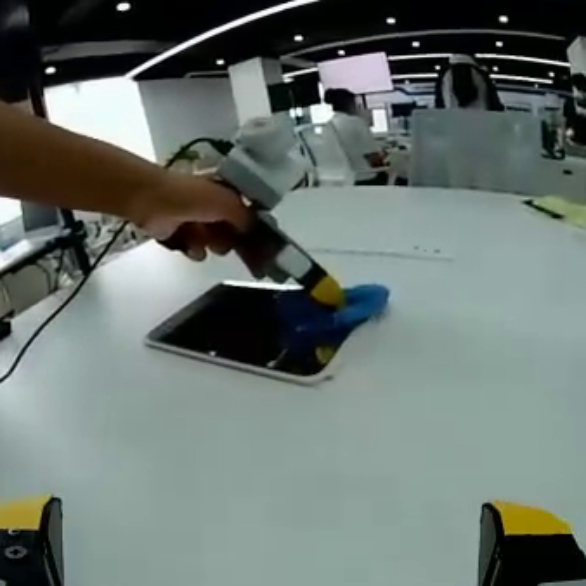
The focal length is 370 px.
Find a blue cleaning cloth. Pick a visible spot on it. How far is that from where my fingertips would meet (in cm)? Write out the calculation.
Where the fingertips would meet: at (283, 488), depth ≈ 12.8 cm
Blue cleaning cloth: at (311, 325), depth ≈ 35.3 cm
Ahead = object depth - fingertip depth = 35.3 - 12.8 = 22.5 cm
Right of the fingertips ≈ 4.5 cm
Down from the fingertips ≈ -7.0 cm
Total distance = √(ahead² + right² + down²) = √(22.5² + 4.5² + (-7.0)²) = 24.0 cm
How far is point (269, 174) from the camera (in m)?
0.294
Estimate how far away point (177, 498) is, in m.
0.224
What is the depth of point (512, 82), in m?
3.885
